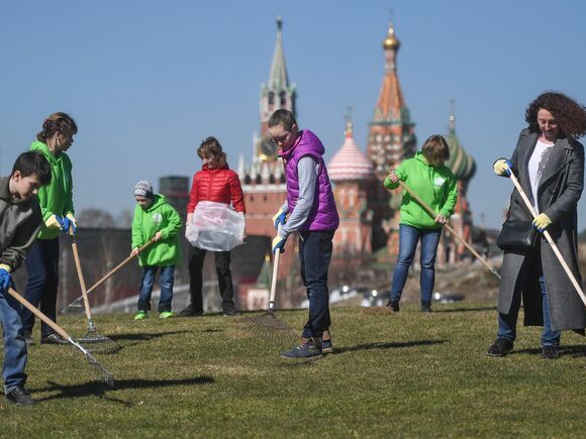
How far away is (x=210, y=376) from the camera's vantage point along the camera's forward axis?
362 inches

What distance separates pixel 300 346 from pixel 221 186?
4.21m

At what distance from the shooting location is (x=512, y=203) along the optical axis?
996cm

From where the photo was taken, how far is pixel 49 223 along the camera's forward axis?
34.1 feet

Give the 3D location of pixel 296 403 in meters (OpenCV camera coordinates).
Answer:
(0.02, 1.12, 7.98)

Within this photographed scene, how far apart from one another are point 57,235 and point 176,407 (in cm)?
328

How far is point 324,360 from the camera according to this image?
387 inches

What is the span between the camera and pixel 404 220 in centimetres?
1320

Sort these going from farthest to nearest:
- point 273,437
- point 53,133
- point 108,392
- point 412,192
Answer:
point 412,192 → point 53,133 → point 108,392 → point 273,437

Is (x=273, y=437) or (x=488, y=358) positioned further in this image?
(x=488, y=358)

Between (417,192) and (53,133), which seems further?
(417,192)

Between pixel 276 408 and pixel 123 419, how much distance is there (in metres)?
0.92

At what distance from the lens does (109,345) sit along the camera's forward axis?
10.8 metres

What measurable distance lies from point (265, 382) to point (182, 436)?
5.74ft

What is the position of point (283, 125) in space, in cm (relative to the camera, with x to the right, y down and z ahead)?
(-7, -69, 962)

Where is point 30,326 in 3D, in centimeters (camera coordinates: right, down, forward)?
(-232, 95, 1151)

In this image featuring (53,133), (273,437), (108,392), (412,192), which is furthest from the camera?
(412,192)

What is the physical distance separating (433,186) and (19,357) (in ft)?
20.2

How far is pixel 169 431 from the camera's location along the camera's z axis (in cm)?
724

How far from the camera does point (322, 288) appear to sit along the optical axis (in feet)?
32.9

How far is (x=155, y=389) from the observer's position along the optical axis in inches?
340

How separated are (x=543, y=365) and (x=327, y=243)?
6.07ft
